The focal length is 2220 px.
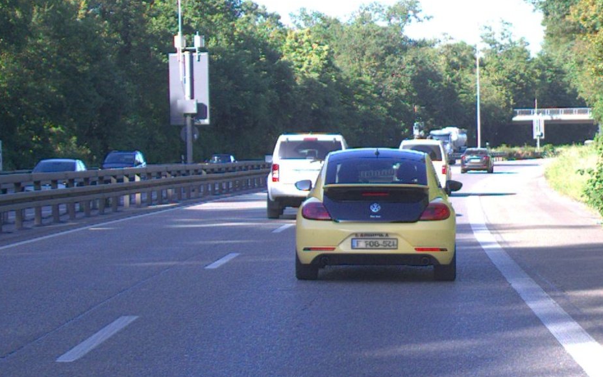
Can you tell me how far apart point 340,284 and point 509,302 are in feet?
8.87

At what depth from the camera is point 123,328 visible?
700 inches

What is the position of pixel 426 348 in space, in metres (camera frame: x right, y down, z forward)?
(0.91, 1.17, 16.30)

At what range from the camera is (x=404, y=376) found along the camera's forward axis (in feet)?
47.5

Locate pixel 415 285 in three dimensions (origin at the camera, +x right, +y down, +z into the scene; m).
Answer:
(1.21, 1.01, 23.50)

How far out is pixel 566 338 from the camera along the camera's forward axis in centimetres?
1704

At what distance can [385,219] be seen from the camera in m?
23.1

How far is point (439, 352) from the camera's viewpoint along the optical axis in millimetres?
16043

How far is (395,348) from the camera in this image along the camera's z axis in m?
16.2

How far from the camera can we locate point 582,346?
16499mm

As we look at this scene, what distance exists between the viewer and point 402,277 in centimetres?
2481

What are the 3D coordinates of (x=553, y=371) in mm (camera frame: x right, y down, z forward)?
(1684, 1211, 14773)

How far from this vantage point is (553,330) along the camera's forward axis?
17.9m
